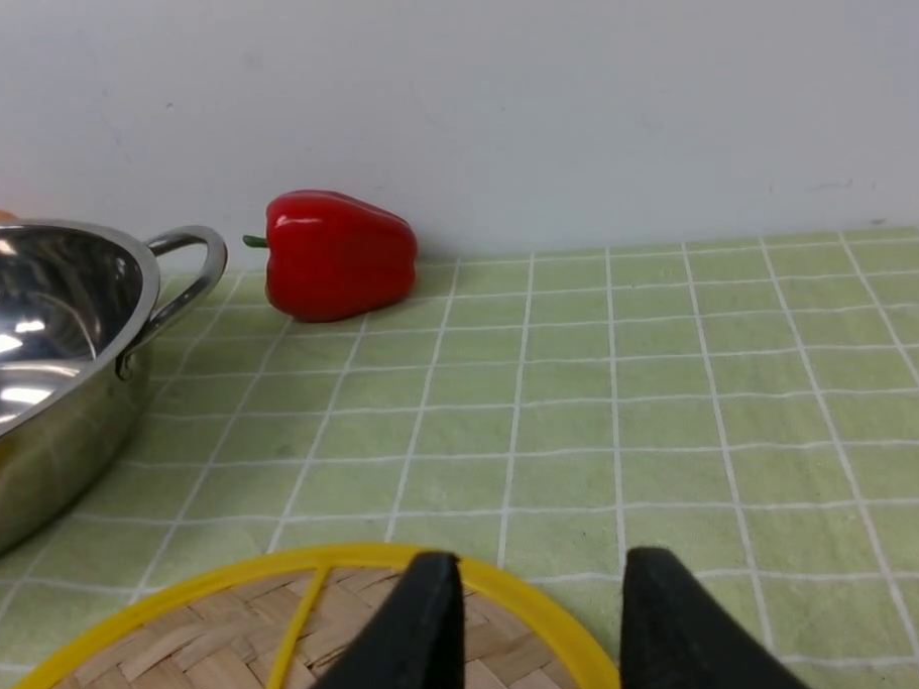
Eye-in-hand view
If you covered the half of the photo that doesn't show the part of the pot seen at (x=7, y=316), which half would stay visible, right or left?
left

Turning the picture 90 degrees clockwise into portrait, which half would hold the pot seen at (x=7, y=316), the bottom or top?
top

